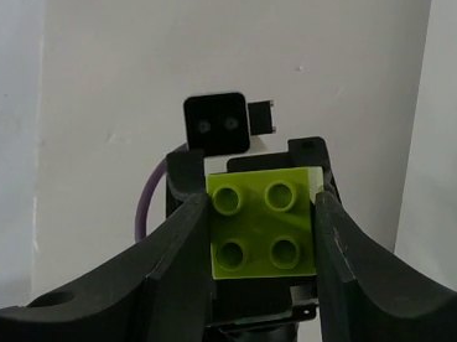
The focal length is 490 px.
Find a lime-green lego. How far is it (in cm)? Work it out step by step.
Pixel: (261, 227)
Edge pixels: (264, 172), (269, 277)
Size in pixels = √((269 − 264)² + (277 − 172)²) = 105 px
Real size ≈ 3.1 cm
Distance = focal length × real size / size in pixels = 490 × 3.1 / 105 = 14.5 cm
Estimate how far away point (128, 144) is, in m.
0.74
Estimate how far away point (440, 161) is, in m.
0.56
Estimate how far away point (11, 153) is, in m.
0.79
